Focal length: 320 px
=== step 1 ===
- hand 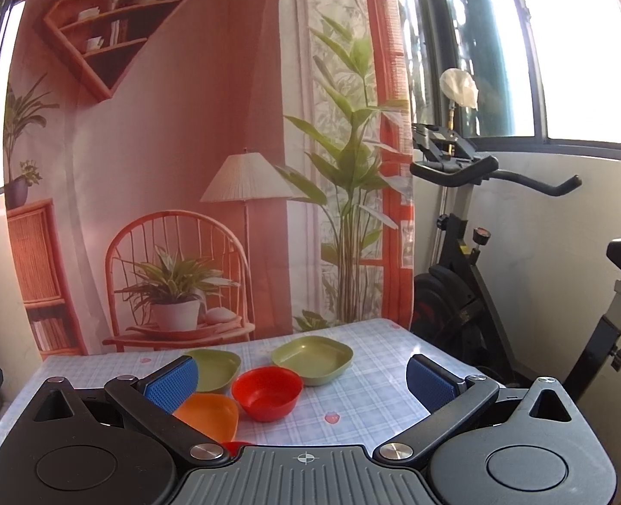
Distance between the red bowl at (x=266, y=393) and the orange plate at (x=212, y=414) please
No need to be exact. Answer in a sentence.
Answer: A string stretched from the red bowl at (x=266, y=393) to the orange plate at (x=212, y=414) would measure 4 in.
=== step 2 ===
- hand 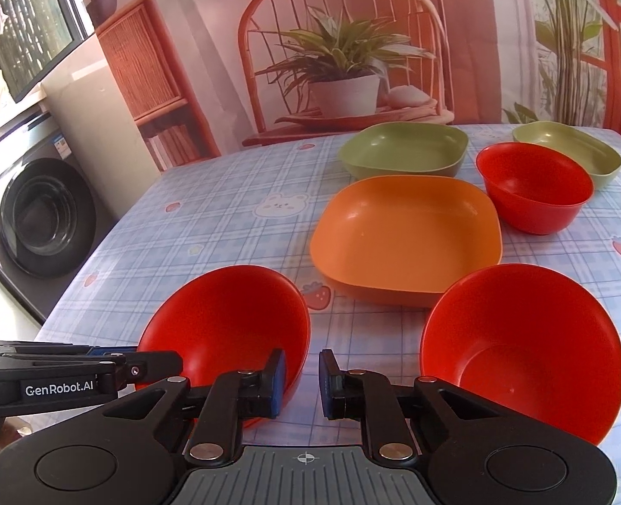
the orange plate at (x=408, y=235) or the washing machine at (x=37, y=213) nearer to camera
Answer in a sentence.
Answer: Looking at the orange plate at (x=408, y=235) and the washing machine at (x=37, y=213), the camera sits closer to the orange plate.
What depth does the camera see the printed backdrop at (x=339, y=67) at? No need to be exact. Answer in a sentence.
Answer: The depth of the printed backdrop at (x=339, y=67) is 22 in.
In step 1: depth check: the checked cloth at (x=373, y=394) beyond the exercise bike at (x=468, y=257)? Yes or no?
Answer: No.
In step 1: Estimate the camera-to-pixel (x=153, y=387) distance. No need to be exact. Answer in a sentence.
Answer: Relative to the camera, pixel (x=153, y=387) sits at a depth of 4 in.
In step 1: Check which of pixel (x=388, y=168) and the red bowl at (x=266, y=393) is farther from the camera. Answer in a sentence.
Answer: Of pixel (x=388, y=168) and the red bowl at (x=266, y=393), the more remote from the camera is pixel (x=388, y=168).
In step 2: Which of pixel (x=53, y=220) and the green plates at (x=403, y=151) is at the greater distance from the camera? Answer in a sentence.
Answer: In terms of distance to the camera, between pixel (x=53, y=220) and the green plates at (x=403, y=151) the larger belongs to pixel (x=53, y=220).
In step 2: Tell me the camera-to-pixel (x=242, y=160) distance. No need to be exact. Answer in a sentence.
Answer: From the lens, pixel (x=242, y=160) is about 21 in away.
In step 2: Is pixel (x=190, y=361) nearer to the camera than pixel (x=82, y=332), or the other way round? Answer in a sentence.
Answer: Between pixel (x=82, y=332) and pixel (x=190, y=361), the one closer to the camera is pixel (x=190, y=361).
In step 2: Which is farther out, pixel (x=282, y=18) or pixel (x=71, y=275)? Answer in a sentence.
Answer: Of pixel (x=282, y=18) and pixel (x=71, y=275), the more remote from the camera is pixel (x=71, y=275).
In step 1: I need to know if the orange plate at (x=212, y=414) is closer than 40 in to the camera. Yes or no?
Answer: Yes.
